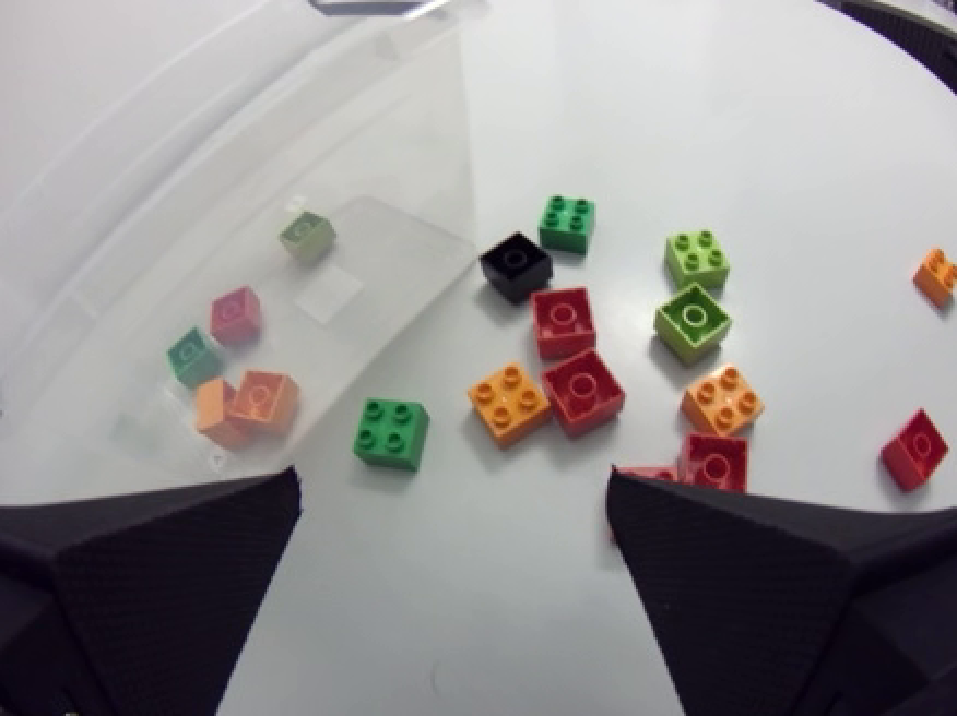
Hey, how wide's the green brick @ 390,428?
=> about 0.037 m
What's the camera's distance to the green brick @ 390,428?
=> about 0.252 m
